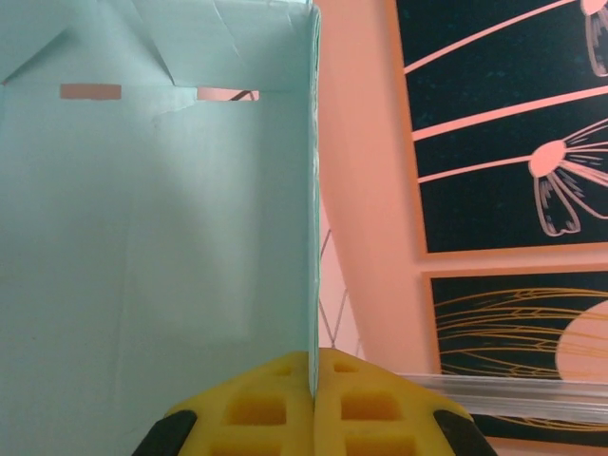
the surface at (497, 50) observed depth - 35.8 cm.
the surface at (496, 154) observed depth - 41.1 cm.
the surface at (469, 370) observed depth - 60.1 cm.
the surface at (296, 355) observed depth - 8.5 cm.
